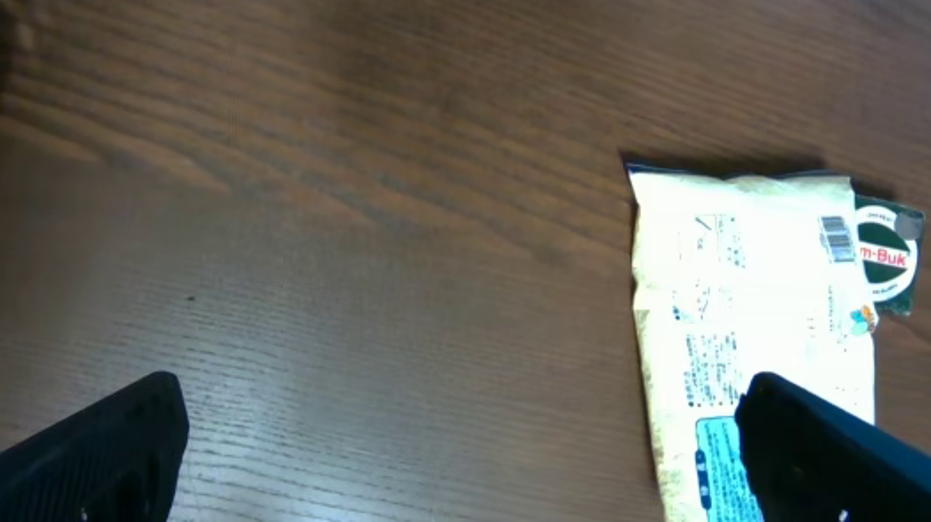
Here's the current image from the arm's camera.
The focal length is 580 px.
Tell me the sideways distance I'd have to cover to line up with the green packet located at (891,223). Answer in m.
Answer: right: 0.251
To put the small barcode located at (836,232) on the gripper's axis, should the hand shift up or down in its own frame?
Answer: down
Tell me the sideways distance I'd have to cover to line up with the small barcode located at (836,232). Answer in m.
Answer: right: 0.198
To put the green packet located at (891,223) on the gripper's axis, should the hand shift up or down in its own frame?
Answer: down
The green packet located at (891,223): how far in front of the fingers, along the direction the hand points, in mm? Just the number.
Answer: 221
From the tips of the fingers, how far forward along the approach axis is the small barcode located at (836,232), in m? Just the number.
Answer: 0.191
